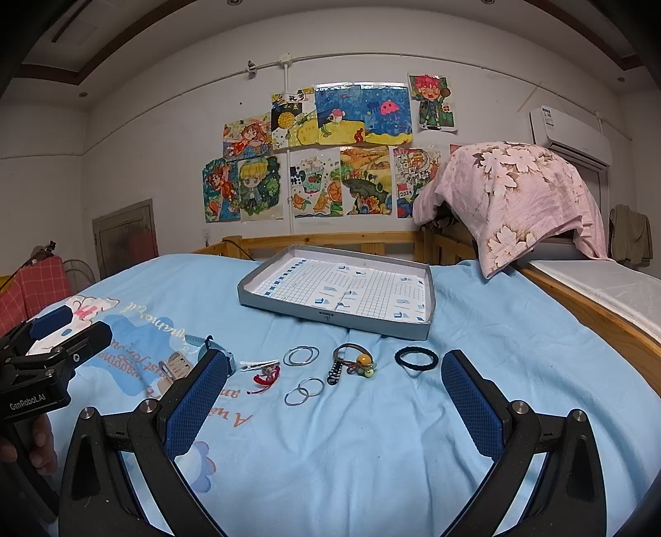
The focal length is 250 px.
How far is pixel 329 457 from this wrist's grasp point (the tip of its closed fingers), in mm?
131

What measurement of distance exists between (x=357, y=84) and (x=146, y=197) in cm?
153.9

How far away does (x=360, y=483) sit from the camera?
0.153 meters

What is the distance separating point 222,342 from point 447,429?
33.8cm

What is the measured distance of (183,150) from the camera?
1253 millimetres

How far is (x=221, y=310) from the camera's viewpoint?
1.456ft

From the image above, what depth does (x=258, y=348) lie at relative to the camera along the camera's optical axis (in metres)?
0.368

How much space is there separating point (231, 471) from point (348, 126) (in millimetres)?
1386

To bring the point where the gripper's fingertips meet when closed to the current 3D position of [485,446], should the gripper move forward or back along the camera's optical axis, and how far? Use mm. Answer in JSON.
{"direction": "back", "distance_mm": 71}

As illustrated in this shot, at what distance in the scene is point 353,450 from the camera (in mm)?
189

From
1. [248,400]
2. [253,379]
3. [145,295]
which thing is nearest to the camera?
[248,400]

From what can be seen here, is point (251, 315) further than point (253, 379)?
Yes

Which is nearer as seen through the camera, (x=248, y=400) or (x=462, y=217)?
(x=248, y=400)

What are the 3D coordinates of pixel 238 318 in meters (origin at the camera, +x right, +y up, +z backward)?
(-0.167, -0.071, -0.430)

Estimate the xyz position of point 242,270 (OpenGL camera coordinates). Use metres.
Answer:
(-0.207, 0.019, -0.561)

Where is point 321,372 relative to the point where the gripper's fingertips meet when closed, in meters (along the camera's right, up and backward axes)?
(-0.016, -0.083, -0.180)

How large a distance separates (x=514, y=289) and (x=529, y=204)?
0.233 metres

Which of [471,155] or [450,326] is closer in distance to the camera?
[450,326]

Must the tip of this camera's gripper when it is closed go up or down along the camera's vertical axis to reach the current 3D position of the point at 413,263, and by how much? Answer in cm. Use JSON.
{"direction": "up", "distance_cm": 7.1}

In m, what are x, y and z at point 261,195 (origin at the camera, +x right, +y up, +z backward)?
(-0.385, 0.454, -1.296)

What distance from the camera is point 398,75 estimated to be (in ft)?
3.370

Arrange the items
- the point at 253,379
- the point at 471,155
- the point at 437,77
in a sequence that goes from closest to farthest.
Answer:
1. the point at 253,379
2. the point at 471,155
3. the point at 437,77

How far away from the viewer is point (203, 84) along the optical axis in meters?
1.110

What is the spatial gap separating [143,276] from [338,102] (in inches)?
47.96

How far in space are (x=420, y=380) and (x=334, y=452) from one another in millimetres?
133

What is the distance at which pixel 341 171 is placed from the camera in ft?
4.014

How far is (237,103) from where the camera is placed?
3.768ft
